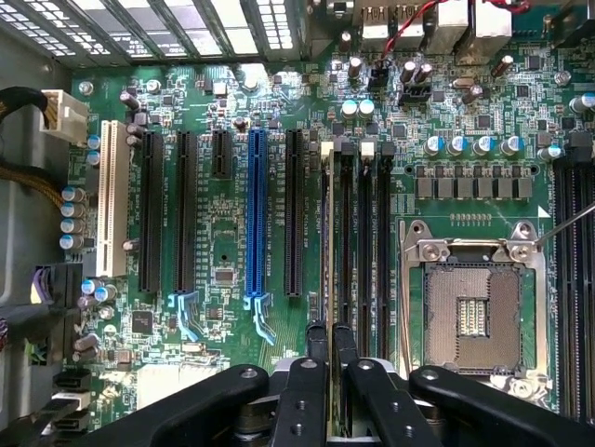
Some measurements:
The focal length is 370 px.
- the processor socket seen at (479, 312) physical width: 2 inches
- measured distance the ram seen at (325, 233) to the processor socket seen at (479, 312): 4 inches
